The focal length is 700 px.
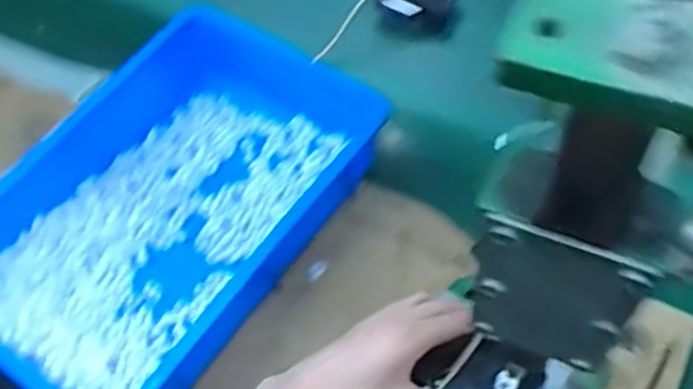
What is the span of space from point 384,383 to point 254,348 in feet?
0.70

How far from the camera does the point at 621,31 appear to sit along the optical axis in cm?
21.4

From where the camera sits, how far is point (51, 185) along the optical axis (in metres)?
0.73

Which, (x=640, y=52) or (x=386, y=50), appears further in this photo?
(x=386, y=50)

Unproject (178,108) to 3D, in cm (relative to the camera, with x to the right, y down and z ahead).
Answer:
(-19.5, -9.9, 81.7)

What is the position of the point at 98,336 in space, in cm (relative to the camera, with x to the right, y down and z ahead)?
(-23.8, 13.7, 67.1)

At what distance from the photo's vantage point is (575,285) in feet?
1.02

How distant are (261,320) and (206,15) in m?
0.35

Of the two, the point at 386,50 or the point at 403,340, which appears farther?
the point at 386,50

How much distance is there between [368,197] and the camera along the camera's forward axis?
72.2cm

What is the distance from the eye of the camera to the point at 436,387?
1.728ft

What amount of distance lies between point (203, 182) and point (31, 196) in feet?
0.57

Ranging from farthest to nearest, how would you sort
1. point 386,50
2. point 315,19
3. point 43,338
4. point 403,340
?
point 315,19, point 386,50, point 43,338, point 403,340

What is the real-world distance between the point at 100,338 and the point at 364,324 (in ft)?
0.94

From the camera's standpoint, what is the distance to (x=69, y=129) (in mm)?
723

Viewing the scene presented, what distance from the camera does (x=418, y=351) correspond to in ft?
1.64

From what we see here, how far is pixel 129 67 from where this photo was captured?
0.76m

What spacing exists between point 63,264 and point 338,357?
35.6cm

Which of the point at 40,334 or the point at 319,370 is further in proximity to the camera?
the point at 40,334

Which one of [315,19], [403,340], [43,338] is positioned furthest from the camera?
[315,19]

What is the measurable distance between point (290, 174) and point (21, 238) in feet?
0.93

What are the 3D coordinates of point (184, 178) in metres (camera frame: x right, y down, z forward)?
(-0.178, -0.018, 0.770)

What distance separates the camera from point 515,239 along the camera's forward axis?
29.7 cm
